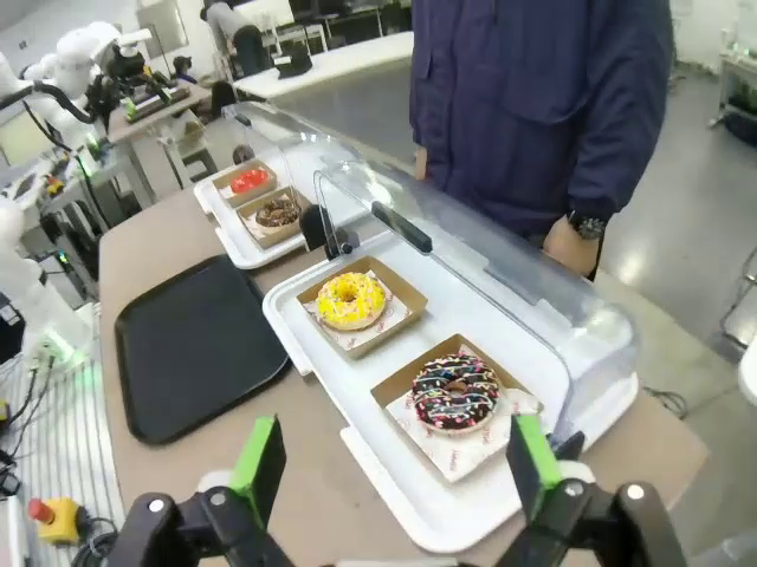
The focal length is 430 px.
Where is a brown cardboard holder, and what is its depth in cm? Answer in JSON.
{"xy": [414, 300], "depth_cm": 56.9}
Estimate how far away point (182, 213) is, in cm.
94.2
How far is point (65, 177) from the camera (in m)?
1.658
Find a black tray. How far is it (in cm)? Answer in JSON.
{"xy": [198, 347], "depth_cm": 60.3}
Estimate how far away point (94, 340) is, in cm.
84.4
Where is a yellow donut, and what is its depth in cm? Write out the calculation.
Location: (350, 301)
Opposite edges: (316, 301), (385, 301)
Span in pixels = 385 - 316 = 69 px
Physical span ≈ 9.4 cm
Distance from the camera = focal length · physical span / span in pixels = 430 · 9.4 / 69 = 58.6 cm
